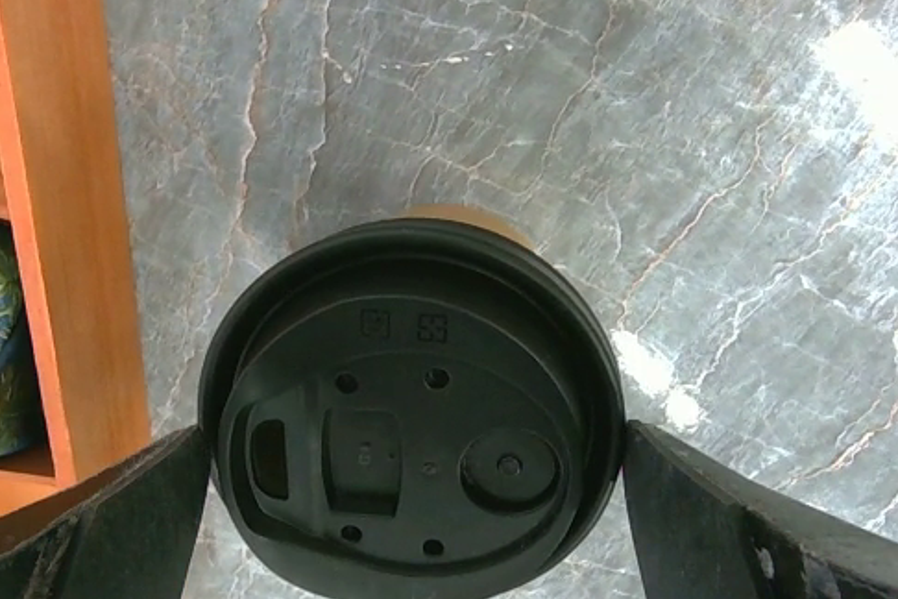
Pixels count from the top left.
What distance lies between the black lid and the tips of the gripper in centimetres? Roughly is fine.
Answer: 2 centimeters
